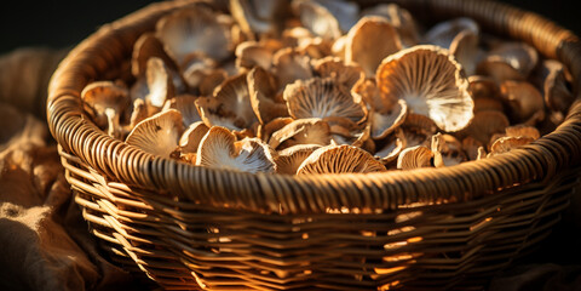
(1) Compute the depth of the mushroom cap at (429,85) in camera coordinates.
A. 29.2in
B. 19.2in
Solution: B
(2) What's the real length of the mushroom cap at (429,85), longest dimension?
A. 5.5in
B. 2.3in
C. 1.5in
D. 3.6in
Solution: B
